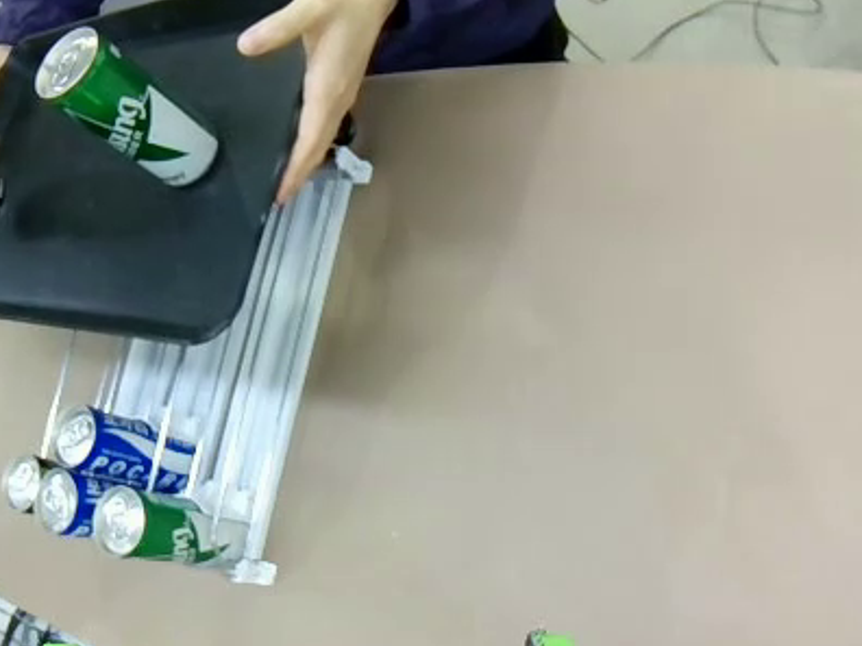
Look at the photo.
Input: Sliding the green can seen at x=144, y=527 straight sideways out of the frame, which way is the longer trip, left or right?
Output: right
Input: Measured horizontally, which side edge of the photo is a shorter distance from the green can seen at x=144, y=527: right or left?
Output: left
